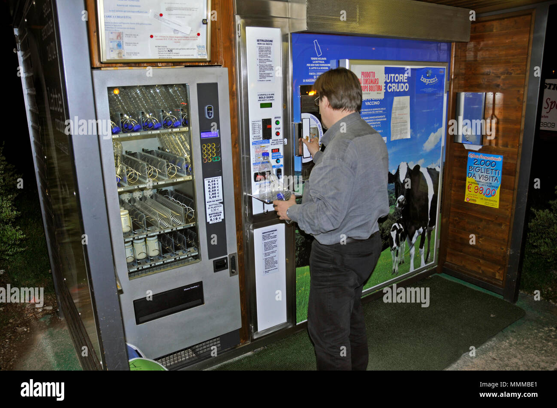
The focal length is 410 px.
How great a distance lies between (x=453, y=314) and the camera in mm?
4133

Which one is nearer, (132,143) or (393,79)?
(132,143)

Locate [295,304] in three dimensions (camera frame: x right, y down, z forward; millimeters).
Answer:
(154, 928, 3753)

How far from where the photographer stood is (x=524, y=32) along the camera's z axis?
3980 millimetres

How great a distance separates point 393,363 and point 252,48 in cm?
277

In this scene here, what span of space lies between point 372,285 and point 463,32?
2871 millimetres

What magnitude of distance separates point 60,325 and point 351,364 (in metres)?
3.00

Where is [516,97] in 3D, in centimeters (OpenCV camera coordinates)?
(241, -108, 412)

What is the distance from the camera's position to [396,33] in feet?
12.2

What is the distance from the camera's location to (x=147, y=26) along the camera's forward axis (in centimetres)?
255

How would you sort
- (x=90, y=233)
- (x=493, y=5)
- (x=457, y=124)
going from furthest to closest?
(x=457, y=124) > (x=493, y=5) > (x=90, y=233)

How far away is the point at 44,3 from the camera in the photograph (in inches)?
75.5

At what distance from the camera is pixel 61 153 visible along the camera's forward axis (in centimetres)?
210

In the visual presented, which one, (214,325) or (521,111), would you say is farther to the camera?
(521,111)

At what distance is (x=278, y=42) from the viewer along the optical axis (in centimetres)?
316

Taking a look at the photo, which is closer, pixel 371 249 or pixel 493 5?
pixel 371 249

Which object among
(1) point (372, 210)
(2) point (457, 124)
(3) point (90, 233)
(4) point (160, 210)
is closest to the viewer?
(3) point (90, 233)

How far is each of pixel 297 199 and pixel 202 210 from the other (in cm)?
103

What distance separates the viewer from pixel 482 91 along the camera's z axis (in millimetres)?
4439

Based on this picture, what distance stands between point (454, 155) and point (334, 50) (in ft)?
7.06

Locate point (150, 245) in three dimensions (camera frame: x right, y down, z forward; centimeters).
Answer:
(-93, 30, 298)

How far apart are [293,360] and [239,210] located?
1.36 m

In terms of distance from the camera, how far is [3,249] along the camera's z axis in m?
4.45
